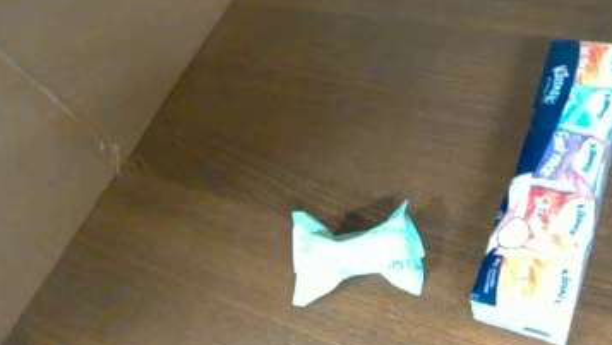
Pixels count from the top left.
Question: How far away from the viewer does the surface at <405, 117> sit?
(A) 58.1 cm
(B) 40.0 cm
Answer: (A) 58.1 cm

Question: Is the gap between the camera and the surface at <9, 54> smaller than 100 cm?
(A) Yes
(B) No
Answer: (A) Yes

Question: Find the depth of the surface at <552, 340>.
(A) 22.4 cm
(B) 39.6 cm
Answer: (B) 39.6 cm

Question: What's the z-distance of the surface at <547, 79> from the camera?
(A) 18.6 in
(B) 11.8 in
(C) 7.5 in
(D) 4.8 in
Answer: (A) 18.6 in

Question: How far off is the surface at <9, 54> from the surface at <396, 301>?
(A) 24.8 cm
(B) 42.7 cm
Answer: (B) 42.7 cm

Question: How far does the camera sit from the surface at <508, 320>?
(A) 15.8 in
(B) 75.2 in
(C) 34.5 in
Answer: (A) 15.8 in

